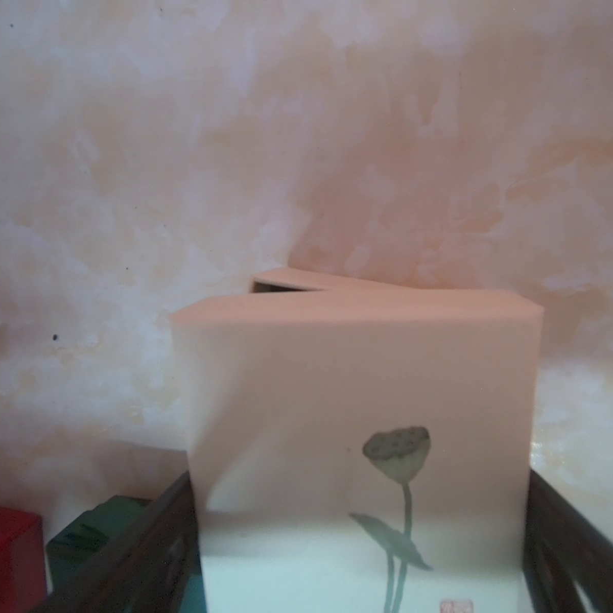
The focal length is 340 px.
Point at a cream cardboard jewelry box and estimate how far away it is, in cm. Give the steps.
Location: (364, 509)
Endpoints: (188, 451), (528, 451)
Size in the image = 528 - 188 = 340 px
Physical size ≈ 7.5 cm
Depth = focal length * physical size / size in the image = 340 * 7.5 / 340 = 7.5 cm
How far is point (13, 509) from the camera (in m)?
0.18
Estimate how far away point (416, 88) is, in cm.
12.6
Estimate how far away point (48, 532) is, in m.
0.18
